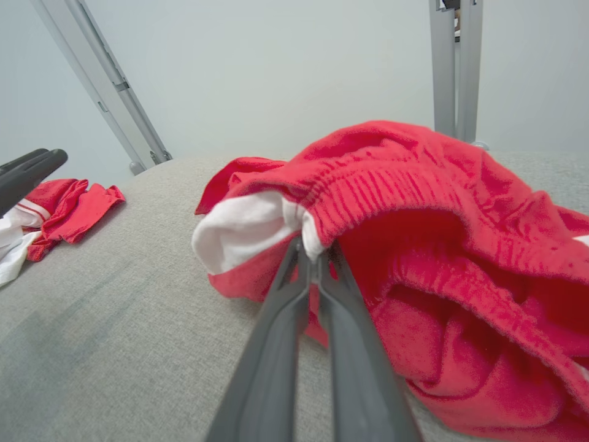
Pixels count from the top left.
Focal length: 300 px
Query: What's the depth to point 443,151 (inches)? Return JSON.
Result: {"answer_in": 5.0}
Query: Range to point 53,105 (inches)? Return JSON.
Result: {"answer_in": 34.8}
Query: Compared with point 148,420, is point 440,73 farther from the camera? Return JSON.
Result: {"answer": true}
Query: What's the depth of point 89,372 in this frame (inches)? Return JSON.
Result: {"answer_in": 8.5}
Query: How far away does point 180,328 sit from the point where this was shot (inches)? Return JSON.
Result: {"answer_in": 8.5}
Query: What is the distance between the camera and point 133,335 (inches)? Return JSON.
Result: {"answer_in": 9.0}
